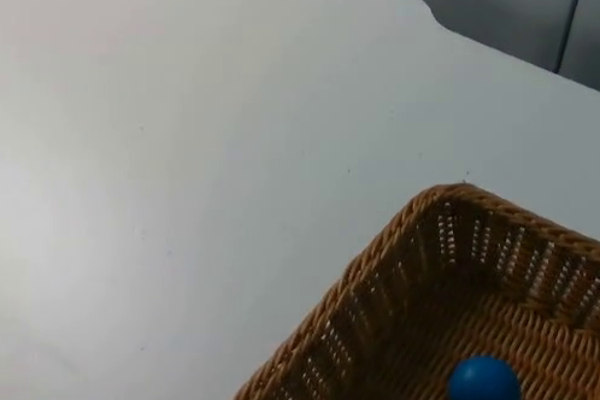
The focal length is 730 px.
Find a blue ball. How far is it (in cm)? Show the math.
Location: (484, 389)
Opposite edges: (448, 392), (519, 392)
Apparent size = 519 - 448 = 71 px
Physical size ≈ 4.4 cm
Depth = focal length × physical size / apparent size = 730 × 4.4 / 71 = 45.2 cm
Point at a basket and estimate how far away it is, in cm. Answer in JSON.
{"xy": [469, 275], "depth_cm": 55.3}
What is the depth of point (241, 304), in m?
0.550
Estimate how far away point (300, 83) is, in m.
0.707
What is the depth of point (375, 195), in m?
0.618
